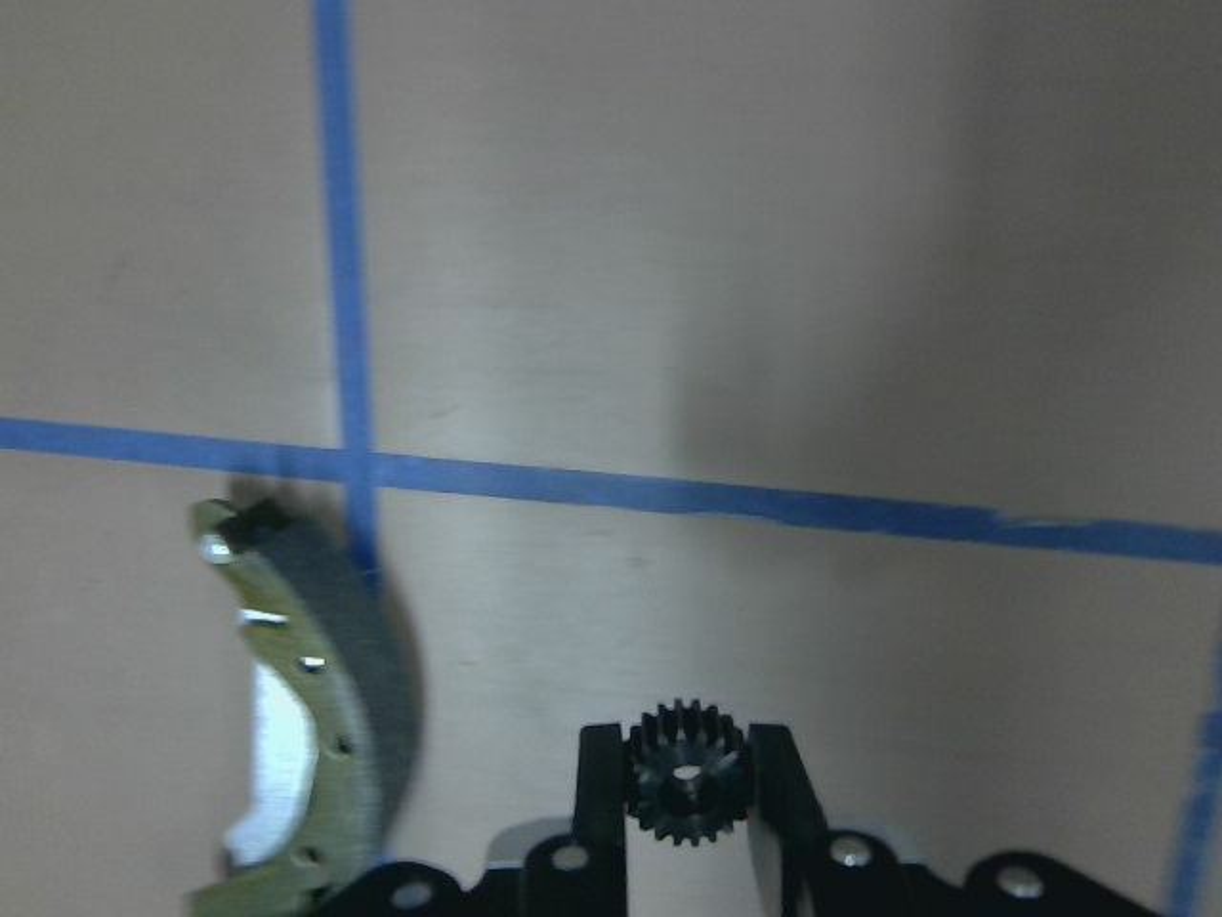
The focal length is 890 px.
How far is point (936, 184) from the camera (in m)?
0.216
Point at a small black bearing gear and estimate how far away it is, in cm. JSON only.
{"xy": [690, 755], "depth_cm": 14.5}
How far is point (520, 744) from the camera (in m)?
0.270
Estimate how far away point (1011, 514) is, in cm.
23.2
